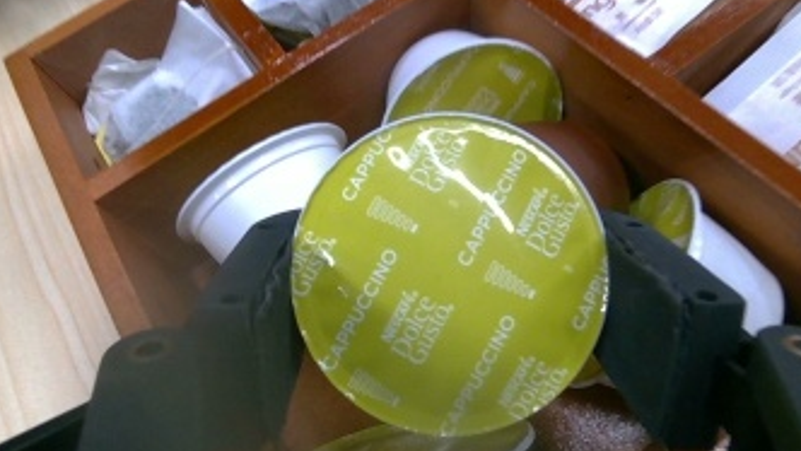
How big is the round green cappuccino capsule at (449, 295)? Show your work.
Physical span ≈ 5.0 cm
Edges: (449, 114), (449, 432)
Span in pixels = 432 − 114 = 318 px
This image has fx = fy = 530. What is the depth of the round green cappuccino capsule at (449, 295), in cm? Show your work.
Depth = focal length × physical span / span in pixels = 530 × 5.0 / 318 = 8.3 cm
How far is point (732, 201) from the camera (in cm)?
11.5
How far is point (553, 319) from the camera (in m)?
0.082
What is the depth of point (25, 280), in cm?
18.3
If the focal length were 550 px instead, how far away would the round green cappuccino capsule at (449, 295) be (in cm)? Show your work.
Depth = focal length × physical span / span in pixels = 550 × 5.0 / 318 = 8.6 cm
